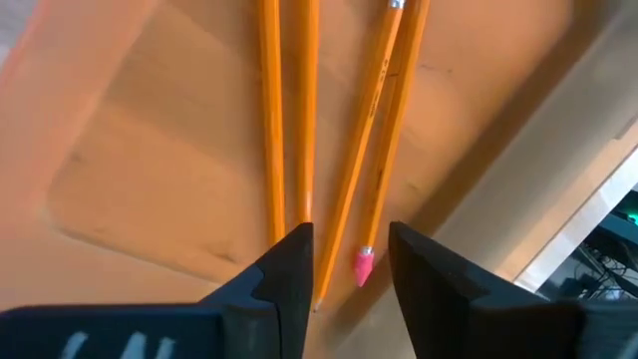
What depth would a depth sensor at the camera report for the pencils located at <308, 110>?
14.7 centimeters
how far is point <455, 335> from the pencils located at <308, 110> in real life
11.0 centimeters
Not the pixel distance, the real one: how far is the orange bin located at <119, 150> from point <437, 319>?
12.9 centimeters
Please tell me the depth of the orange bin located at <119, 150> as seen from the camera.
12.9 centimeters
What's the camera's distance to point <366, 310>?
20.2 centimeters
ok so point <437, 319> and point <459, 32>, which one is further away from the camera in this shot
point <459, 32>
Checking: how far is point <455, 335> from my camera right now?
6.4 centimeters
